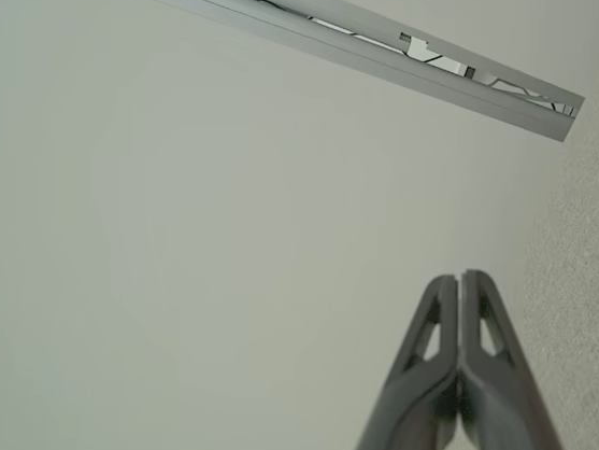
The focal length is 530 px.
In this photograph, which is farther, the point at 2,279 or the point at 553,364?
the point at 2,279

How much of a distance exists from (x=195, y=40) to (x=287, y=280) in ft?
1.18

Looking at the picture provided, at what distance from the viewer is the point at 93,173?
0.80 meters

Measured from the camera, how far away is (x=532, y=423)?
64 millimetres

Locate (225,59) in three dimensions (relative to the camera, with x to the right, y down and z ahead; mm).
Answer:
(-87, -201, 681)

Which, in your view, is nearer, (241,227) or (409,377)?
(409,377)

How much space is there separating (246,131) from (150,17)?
0.553ft

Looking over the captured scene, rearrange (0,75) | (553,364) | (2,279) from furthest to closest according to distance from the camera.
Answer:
1. (2,279)
2. (0,75)
3. (553,364)

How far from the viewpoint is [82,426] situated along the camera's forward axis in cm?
107.0

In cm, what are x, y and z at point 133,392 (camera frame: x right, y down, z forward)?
(-26.4, 27.8, 100.2)

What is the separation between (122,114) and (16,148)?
15.4 centimetres

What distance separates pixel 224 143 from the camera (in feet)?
2.43

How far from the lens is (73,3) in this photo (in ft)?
2.23

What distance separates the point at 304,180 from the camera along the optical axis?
74.8cm

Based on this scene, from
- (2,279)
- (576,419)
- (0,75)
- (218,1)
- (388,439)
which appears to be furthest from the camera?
(2,279)

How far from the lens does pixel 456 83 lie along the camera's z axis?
633mm

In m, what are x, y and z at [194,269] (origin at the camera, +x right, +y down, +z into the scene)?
(-0.147, 0.065, 0.854)

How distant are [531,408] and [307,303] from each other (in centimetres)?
79.4

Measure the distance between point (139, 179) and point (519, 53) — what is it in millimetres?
528

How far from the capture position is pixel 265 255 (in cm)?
82.3

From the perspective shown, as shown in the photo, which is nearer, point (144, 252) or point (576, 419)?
point (576, 419)

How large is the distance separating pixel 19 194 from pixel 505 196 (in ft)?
2.17

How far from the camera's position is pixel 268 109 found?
27.73 inches
